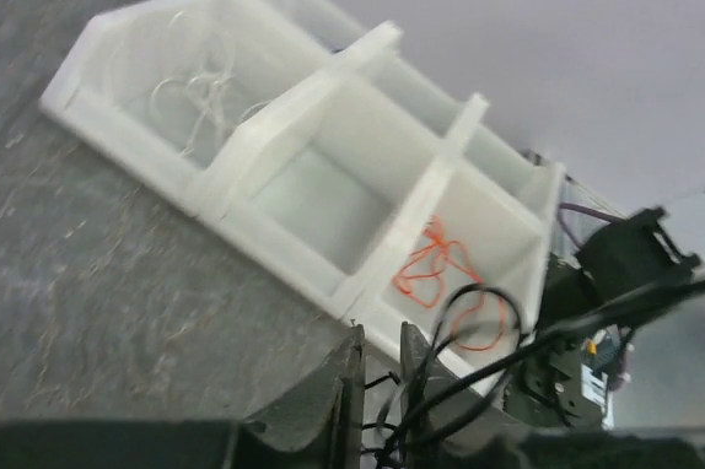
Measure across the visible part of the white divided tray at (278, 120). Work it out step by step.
Actual span ≈ 36.1 cm
Edge pixels: (131, 6), (539, 295)
Span in pixels = sqrt((539 - 131)^2 + (295 - 6)^2) = 500 px
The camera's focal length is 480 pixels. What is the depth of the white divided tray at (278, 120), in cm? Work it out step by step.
Depth = focal length * actual span / span in pixels = 480 * 36.1 / 500 = 34.7 cm
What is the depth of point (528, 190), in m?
0.55
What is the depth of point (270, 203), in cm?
39.5
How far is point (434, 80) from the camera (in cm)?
66.8
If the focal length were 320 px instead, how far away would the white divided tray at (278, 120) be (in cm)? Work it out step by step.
Depth = focal length * actual span / span in pixels = 320 * 36.1 / 500 = 23.1 cm
